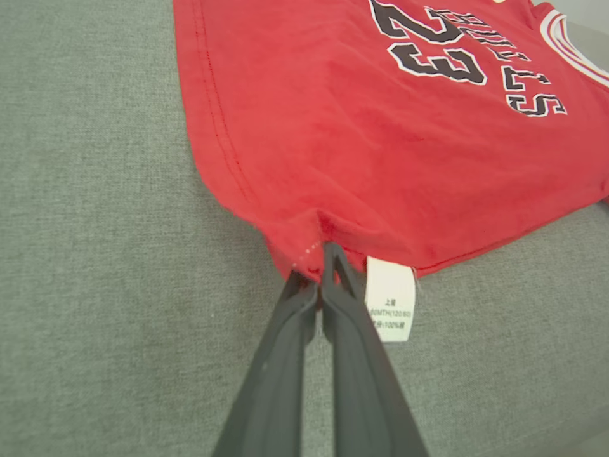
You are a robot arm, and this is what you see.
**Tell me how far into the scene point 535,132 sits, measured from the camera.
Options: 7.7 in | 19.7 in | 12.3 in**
7.7 in

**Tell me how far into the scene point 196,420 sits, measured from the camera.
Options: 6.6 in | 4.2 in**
4.2 in

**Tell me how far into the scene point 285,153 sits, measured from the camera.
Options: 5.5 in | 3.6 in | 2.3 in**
5.5 in

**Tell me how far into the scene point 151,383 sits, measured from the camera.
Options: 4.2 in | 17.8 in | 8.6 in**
4.2 in

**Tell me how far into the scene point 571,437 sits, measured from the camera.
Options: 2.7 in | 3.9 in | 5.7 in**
5.7 in

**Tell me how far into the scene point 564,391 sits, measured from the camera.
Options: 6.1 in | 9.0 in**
6.1 in

